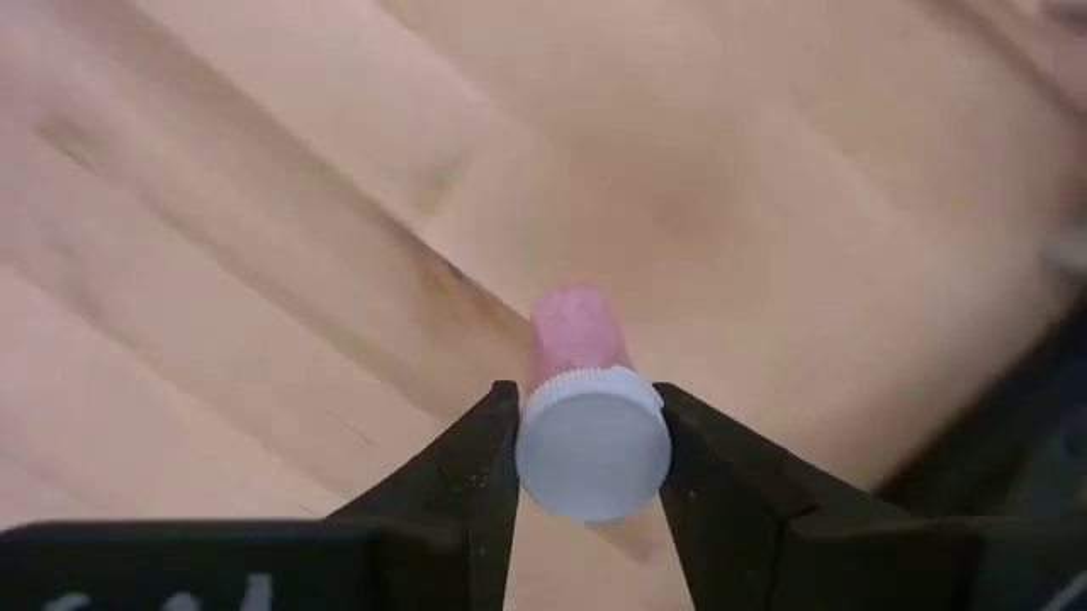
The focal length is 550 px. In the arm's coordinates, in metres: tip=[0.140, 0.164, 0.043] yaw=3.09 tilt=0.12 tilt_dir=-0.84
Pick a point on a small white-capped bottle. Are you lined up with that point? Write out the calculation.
Small white-capped bottle: pixel (591, 445)
Where the gripper would land: (593, 400)
Error right in the picture ≈ 0.000 m
Error up in the picture ≈ 0.003 m
Picture right, in the arm's axes = (cos(yaw), sin(yaw)) = (cos(3.09), sin(3.09)) = (-0.999, 0.052)
Picture up, in the arm's axes = (-sin(yaw), cos(yaw)) = (-0.052, -0.999)
Move = error right × picture right + error up × picture up = 0.000 × (-0.999, 0.052) + 0.003 × (-0.052, -0.999) = (0.000, -0.003) m
Target = tip + move = (0.140, 0.164) + (0.000, -0.003) = (0.140, 0.161) m
Distance to move = √(0.000² + (-0.003)²) = 0.003 m
Lined up (within 0.02 m)? 0.003 < 0.02, so yes
